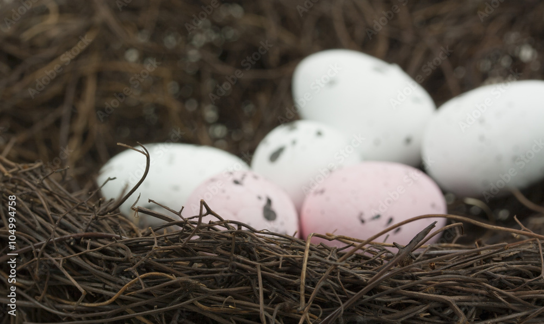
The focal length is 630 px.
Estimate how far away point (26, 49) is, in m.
0.17
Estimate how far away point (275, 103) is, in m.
0.19
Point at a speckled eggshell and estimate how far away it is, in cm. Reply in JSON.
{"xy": [164, 175], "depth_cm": 14.1}
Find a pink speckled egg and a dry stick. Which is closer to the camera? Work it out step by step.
Pink speckled egg: at (372, 203), depth ≈ 12.7 cm
Dry stick: at (304, 271), depth ≈ 9.9 cm
Compare the depths: 9.9 < 12.7
Answer: dry stick
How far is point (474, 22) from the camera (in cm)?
18.9
